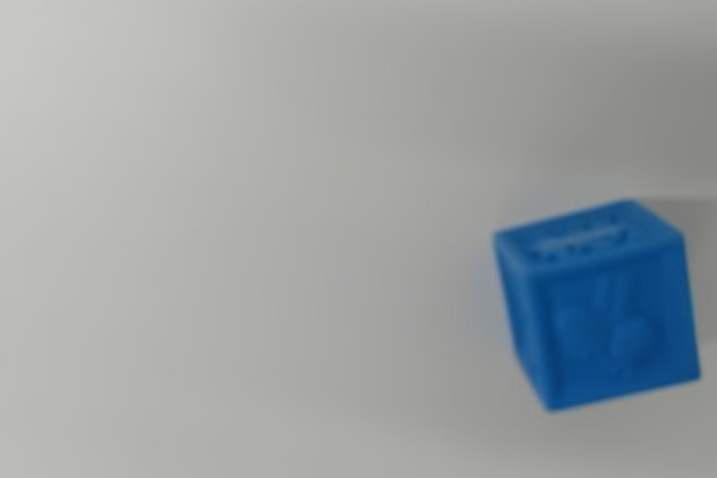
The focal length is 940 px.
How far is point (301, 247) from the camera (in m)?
0.370
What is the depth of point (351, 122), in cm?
35.6
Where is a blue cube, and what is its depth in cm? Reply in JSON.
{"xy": [598, 297], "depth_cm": 32.7}
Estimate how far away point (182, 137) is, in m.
0.356
